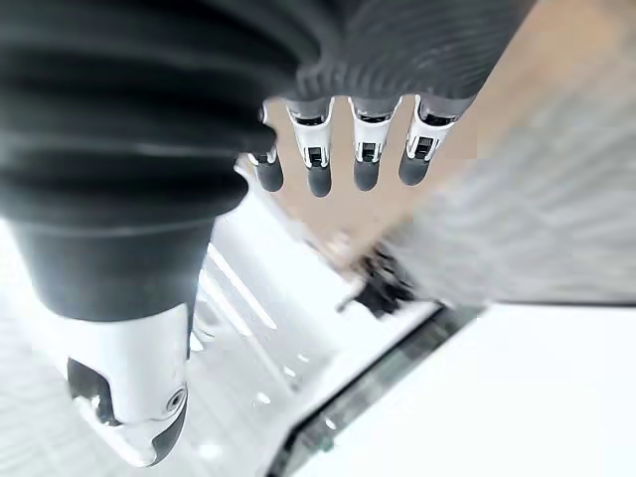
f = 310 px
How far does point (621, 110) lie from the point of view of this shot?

0.860 m.

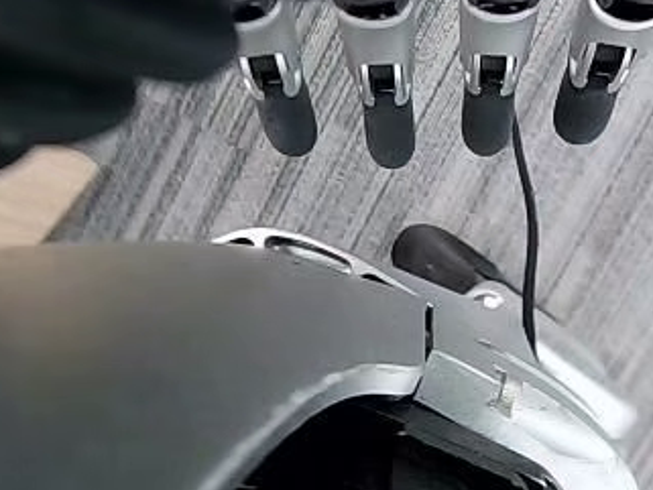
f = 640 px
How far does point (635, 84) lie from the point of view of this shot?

0.589 m.

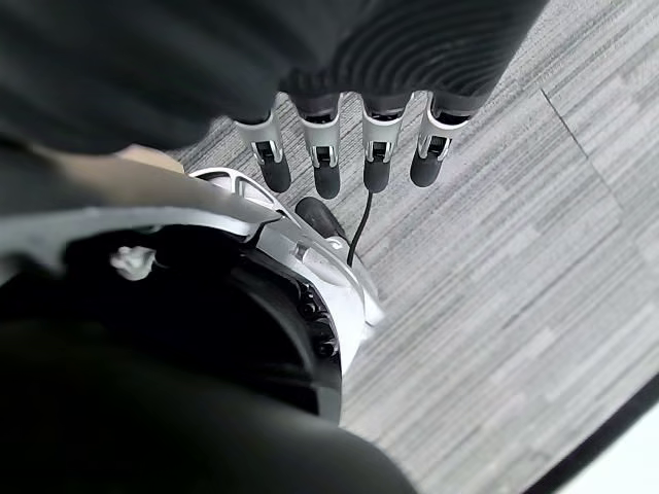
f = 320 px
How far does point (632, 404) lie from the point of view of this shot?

0.699 m.

